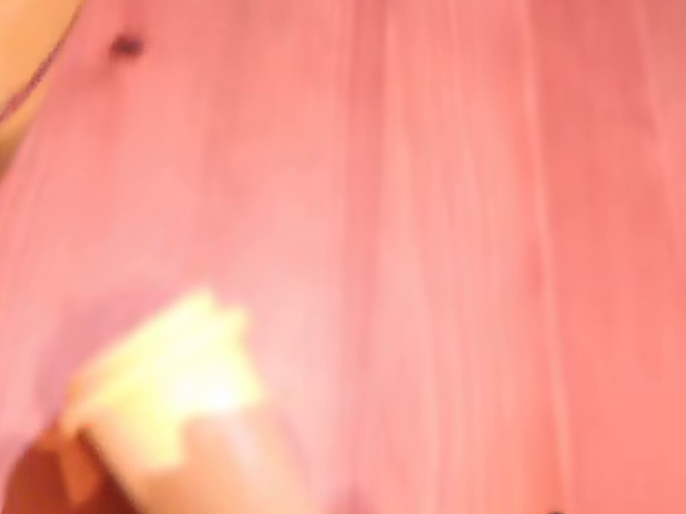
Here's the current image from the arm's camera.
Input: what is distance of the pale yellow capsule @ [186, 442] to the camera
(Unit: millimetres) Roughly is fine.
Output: Approx. 160 mm.
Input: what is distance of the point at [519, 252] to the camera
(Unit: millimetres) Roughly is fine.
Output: Approx. 258 mm.
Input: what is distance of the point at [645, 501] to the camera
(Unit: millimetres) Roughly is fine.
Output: Approx. 229 mm.
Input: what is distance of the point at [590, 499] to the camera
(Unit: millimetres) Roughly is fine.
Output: Approx. 222 mm.
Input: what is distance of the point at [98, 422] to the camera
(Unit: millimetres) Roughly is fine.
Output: Approx. 162 mm.
